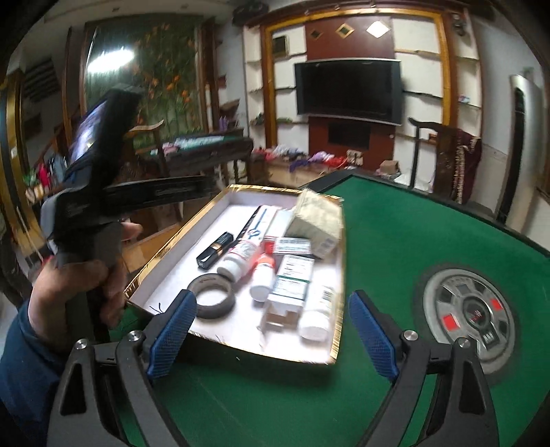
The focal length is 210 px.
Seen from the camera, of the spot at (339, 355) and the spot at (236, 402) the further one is the spot at (339, 355).
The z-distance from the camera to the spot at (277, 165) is 2491 millimeters.
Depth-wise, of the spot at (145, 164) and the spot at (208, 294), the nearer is the spot at (208, 294).
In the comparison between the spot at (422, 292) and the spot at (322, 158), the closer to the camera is the spot at (422, 292).
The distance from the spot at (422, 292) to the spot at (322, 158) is 2379 millimeters.
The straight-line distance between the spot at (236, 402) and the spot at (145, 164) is 2310 millimeters.
